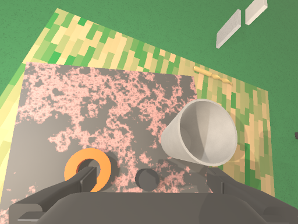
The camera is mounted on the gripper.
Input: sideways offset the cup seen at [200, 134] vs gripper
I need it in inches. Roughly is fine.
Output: right by 3 in
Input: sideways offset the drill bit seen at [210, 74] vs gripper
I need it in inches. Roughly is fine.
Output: right by 5 in
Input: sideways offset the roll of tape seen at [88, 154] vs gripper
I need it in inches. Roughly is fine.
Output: left by 4 in
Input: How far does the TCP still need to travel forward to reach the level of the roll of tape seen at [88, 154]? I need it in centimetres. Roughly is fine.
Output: 9 cm
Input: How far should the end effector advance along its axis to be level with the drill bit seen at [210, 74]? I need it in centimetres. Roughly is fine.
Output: 23 cm
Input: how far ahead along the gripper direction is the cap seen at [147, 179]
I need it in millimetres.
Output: 96 mm
